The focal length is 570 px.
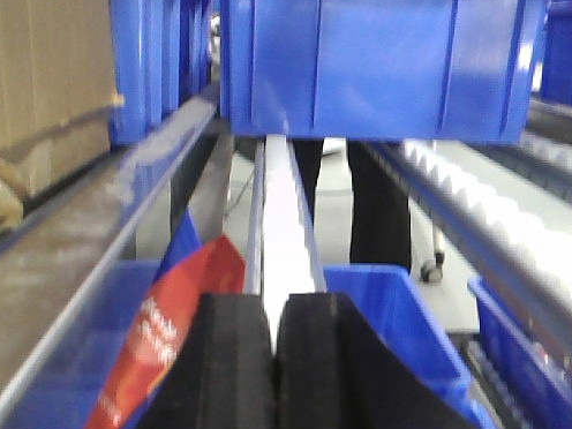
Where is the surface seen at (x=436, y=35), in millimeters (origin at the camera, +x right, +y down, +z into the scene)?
(153, -183, 577)

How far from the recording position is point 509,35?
57.7 cm

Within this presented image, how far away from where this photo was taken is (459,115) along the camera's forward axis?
0.609 m

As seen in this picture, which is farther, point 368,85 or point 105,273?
point 368,85

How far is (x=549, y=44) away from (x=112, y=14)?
72.8 cm

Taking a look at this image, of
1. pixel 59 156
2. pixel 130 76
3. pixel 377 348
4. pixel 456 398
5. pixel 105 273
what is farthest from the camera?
pixel 456 398

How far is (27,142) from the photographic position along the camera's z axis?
29.5 cm

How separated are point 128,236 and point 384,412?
0.252 m

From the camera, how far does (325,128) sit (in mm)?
603

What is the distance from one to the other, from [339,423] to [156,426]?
2.4 centimetres

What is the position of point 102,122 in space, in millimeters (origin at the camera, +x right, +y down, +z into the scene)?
(-148, -74, 452)

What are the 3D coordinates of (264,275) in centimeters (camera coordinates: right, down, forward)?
(-1.0, 2.9, 27.7)

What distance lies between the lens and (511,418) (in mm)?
948

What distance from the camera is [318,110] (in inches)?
23.73

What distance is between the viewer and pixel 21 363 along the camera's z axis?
0.618 feet

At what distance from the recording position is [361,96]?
1.958ft

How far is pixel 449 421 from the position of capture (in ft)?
0.246

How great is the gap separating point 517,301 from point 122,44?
1.123 feet

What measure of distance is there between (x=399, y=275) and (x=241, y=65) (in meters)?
0.522

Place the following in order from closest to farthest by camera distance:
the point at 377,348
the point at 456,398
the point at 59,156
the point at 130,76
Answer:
the point at 377,348 → the point at 59,156 → the point at 130,76 → the point at 456,398

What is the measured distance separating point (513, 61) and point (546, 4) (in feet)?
0.199

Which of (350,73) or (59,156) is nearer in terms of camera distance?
(59,156)

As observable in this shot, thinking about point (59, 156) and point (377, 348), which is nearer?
point (377, 348)
